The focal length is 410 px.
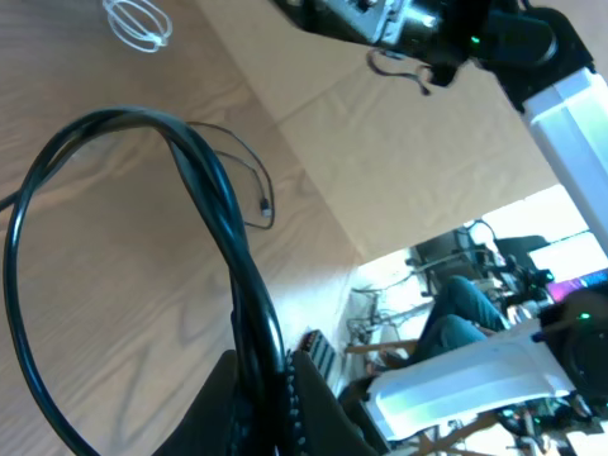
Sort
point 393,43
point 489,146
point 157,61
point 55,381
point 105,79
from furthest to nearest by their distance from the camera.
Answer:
point 489,146
point 157,61
point 105,79
point 55,381
point 393,43

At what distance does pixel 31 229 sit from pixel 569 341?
0.51m

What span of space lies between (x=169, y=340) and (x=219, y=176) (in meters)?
0.44

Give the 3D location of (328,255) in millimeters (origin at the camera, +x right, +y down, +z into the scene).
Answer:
(51, 59, 907)

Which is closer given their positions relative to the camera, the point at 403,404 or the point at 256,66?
the point at 403,404

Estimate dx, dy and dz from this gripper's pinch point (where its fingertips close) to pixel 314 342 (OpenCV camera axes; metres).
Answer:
(0.026, 0.158, 0.600)

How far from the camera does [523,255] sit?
2.72m

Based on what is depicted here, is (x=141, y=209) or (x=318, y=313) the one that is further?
(x=318, y=313)

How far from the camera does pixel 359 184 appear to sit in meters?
0.96

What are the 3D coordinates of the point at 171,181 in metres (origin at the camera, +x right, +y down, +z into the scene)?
(-0.195, -0.068, 0.590)

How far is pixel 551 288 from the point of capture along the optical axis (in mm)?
2385

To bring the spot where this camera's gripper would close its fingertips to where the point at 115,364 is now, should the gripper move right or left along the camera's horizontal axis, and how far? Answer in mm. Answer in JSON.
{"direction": "left", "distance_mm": 187}

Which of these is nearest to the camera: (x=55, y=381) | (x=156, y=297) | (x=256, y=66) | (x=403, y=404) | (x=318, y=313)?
(x=55, y=381)

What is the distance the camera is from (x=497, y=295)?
2.35 metres

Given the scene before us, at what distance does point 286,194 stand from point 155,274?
0.41m

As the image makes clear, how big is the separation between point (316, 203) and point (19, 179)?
2.112 feet

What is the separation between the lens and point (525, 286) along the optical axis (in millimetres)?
2430

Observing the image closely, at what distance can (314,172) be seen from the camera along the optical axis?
0.98m

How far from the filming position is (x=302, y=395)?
0.234 ft

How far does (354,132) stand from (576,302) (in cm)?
59.8

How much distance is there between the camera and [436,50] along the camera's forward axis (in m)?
0.36

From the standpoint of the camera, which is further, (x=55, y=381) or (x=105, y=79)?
(x=105, y=79)

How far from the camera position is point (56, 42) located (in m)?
0.51

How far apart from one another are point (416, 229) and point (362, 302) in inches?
76.28

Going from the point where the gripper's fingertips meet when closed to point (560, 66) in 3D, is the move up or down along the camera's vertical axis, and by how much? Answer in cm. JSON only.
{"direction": "up", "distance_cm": 15.6}

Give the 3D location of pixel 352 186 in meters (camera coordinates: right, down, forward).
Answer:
(0.110, -0.095, 0.966)

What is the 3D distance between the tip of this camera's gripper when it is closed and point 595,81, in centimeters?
35.6
